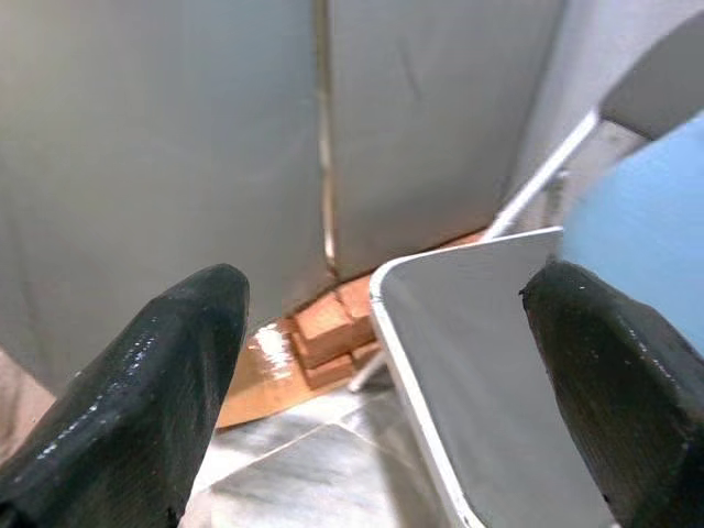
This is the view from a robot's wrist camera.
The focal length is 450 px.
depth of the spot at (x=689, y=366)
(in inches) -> The camera is 2.4 in from the spot at (x=689, y=366).
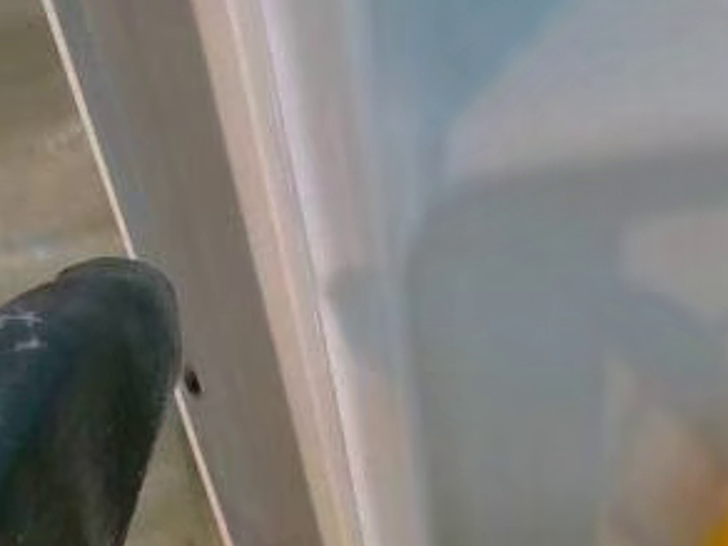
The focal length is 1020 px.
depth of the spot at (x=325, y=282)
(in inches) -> The camera is 6.1 in from the spot at (x=325, y=282).
